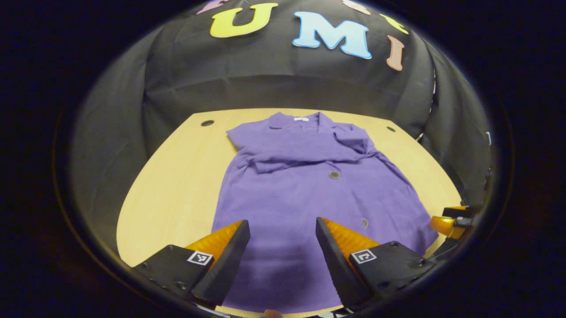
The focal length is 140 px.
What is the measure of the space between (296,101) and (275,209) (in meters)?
0.591

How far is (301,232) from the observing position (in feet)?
0.639

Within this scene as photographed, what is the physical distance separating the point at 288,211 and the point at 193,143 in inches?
15.14

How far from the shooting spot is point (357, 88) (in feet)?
1.794

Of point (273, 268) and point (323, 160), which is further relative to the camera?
point (323, 160)

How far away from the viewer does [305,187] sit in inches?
10.44

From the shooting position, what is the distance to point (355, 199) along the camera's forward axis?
0.779ft

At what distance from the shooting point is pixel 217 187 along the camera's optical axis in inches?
10.40

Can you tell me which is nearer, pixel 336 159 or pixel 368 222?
pixel 368 222

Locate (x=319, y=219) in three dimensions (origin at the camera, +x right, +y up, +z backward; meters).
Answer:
(0.039, -0.070, -0.138)

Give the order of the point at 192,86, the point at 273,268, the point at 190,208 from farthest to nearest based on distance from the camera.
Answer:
1. the point at 192,86
2. the point at 190,208
3. the point at 273,268

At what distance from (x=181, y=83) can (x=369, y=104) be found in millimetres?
1021

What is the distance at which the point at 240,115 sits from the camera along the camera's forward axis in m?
0.571

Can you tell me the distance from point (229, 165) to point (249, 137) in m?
0.110

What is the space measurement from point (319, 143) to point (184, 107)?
2.458 ft

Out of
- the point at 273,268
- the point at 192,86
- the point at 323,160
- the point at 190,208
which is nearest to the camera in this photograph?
the point at 273,268

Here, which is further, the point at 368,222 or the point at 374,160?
the point at 374,160

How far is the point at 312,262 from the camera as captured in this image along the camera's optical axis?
15.4 cm

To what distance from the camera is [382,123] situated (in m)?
0.589

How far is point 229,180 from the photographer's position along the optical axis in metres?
0.270

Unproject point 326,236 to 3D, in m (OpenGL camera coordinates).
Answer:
(0.037, -0.073, -0.103)

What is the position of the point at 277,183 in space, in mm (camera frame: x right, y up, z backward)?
(-10, -48, -271)

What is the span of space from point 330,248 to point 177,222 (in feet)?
0.861
